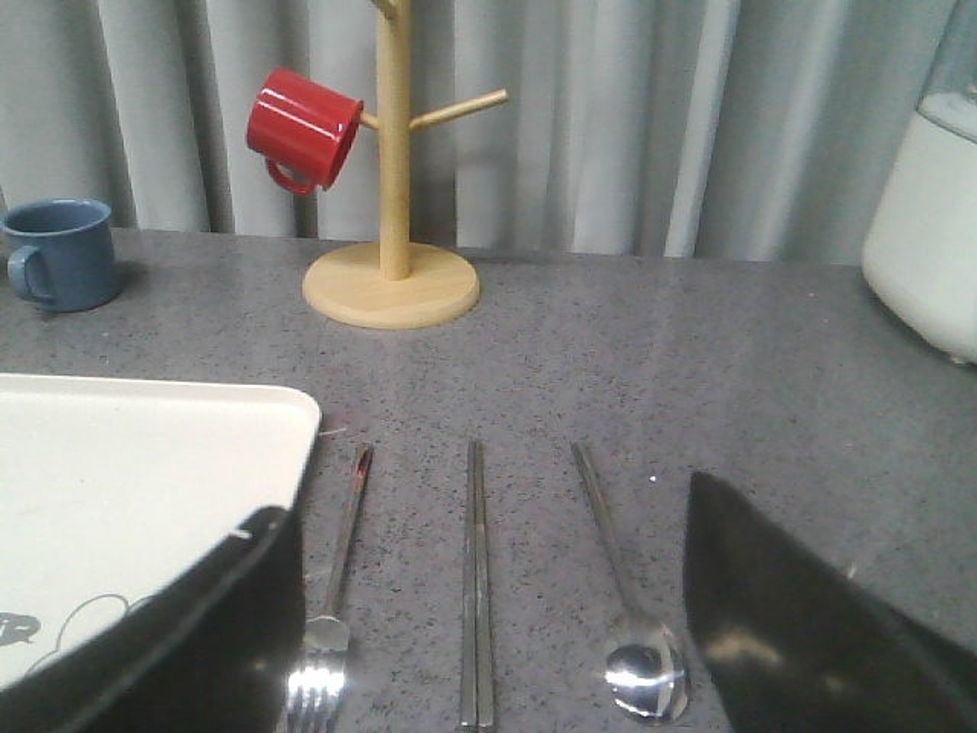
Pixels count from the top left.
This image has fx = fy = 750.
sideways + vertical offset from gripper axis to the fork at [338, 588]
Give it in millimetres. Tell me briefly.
The gripper should go 75 millimetres left and 166 millimetres down.

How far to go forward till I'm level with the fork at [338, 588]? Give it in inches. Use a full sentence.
The gripper's remaining advance to be level with the fork at [338, 588] is 8.0 inches.

